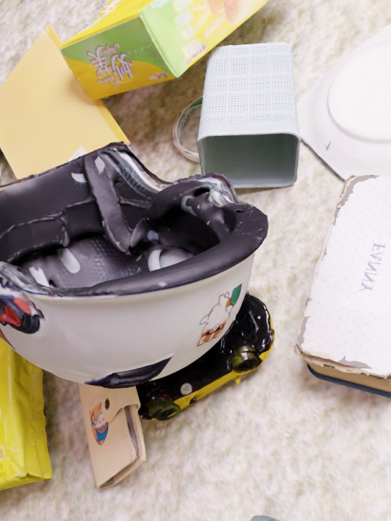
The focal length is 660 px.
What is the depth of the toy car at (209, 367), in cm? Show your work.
Endpoints: (144, 419), (269, 313)
Physical span ≈ 14.5 cm
Span in the image = √((269 − 144)² + (419 − 313)²) = 164 px
Depth = focal length × physical span / span in the image = 660 × 14.5 / 164 = 58.4 cm
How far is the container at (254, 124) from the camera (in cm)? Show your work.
Endpoints: (248, 44), (248, 188)
Physical span ≈ 13.8 cm
Span in the image = 188 − 44 = 144 px
Depth = focal length × physical span / span in the image = 660 × 13.8 / 144 = 63.2 cm
